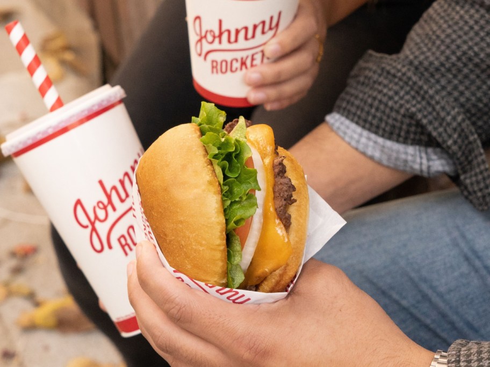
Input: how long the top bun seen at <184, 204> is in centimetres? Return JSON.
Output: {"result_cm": 10.3}
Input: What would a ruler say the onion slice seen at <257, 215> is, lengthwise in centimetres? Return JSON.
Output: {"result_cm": 8.3}
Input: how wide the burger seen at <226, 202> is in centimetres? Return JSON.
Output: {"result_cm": 10.8}
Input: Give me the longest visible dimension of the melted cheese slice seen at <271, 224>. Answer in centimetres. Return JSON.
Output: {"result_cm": 10.3}
